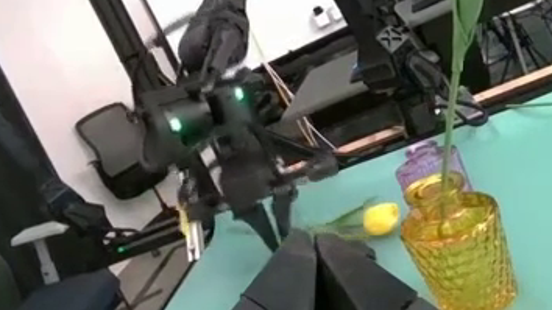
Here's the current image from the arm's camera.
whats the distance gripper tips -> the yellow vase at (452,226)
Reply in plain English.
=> It measures 11.1 inches.
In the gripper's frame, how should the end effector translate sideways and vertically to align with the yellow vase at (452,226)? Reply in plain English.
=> Move 4.7 inches right and 4.4 inches down.
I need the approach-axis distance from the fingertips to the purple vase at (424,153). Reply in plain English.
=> The purple vase at (424,153) is 15.3 inches ahead.
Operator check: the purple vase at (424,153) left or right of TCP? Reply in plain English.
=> Right, judging by the image.
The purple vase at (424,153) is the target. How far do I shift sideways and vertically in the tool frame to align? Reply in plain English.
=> It's 5.6 inches right and 4.4 inches down in the gripper's frame.
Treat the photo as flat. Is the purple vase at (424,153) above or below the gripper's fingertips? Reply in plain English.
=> The purple vase at (424,153) appears above the gripper's fingertips in the photo.
